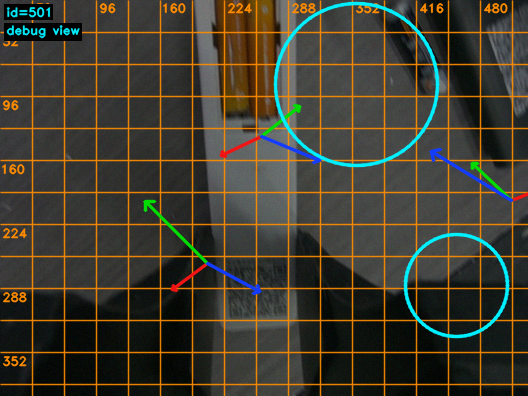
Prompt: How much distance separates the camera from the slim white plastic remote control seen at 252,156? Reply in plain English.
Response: The image puts the slim white plastic remote control seen at 252,156 at a depth of 12.4 centimetres.

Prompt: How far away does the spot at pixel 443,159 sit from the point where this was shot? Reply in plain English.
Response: Measured from the camera, the spot at pixel 443,159 is 15.9 centimetres away.

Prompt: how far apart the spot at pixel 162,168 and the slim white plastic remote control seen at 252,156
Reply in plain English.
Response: The spot at pixel 162,168 and the slim white plastic remote control seen at 252,156 sit about 4.3 centimetres from each other.

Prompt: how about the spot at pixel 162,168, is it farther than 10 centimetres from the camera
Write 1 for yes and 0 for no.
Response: 1

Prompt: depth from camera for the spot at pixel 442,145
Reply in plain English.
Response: The camera's distance to the spot at pixel 442,145 comes out to 15.7 centimetres.

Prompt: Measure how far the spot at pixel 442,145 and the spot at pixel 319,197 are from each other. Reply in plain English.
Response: The segment joining the spot at pixel 442,145 and the spot at pixel 319,197 has a length of 6.6 centimetres.

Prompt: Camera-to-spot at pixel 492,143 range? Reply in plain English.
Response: In this image, the depth of the spot at pixel 492,143 is roughly 15.1 centimetres.

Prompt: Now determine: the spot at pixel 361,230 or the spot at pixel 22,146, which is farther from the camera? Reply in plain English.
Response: Between the spot at pixel 361,230 and the spot at pixel 22,146, the one lying at greater depth is the spot at pixel 361,230.

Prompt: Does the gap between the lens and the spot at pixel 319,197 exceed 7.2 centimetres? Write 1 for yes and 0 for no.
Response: 1

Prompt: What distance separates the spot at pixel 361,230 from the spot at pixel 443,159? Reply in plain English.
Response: Straight-line distance, the spot at pixel 361,230 to the spot at pixel 443,159: 5.4 centimetres.

